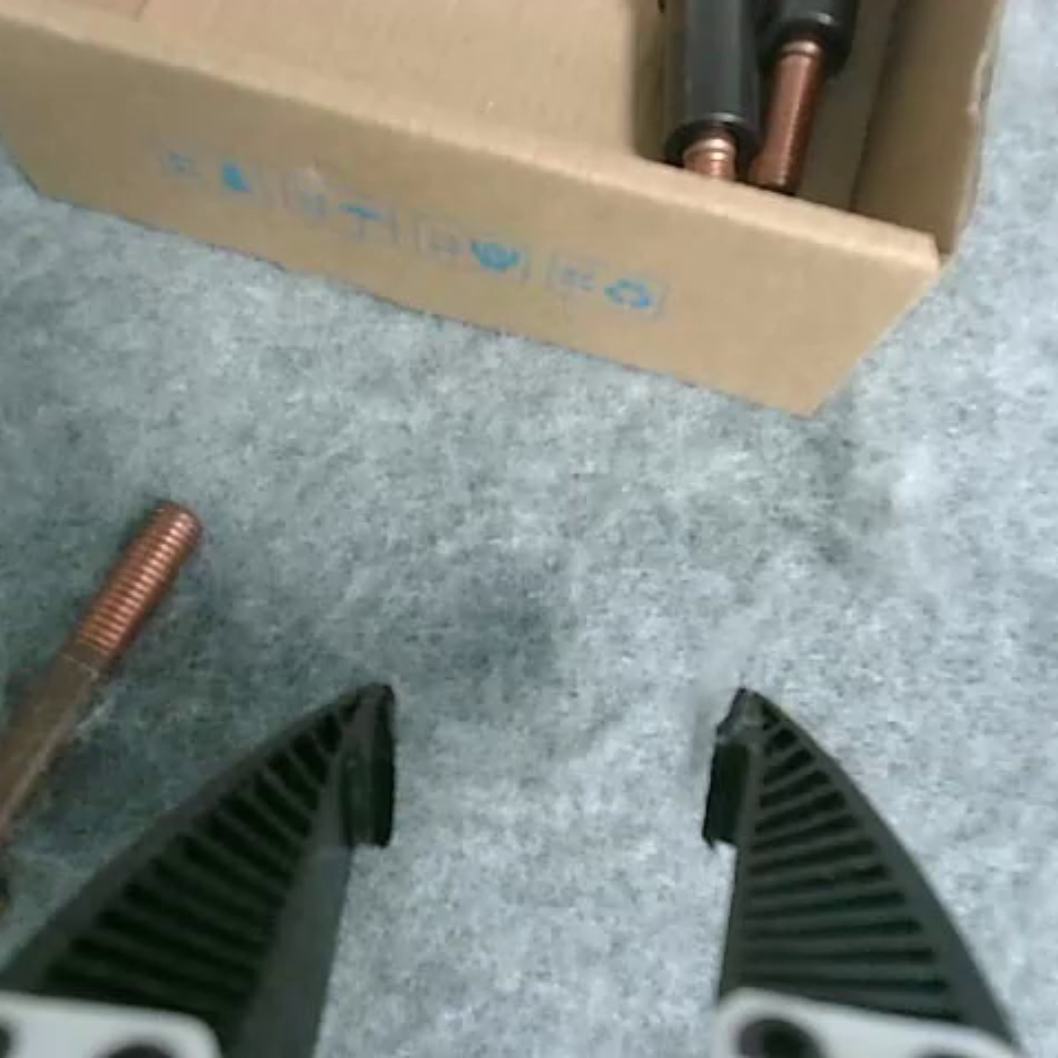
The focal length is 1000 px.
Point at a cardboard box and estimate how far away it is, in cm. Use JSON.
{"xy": [437, 151], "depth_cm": 14.0}
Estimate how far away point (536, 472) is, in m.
0.18
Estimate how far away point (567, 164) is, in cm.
13.7
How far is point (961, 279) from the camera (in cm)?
19.0
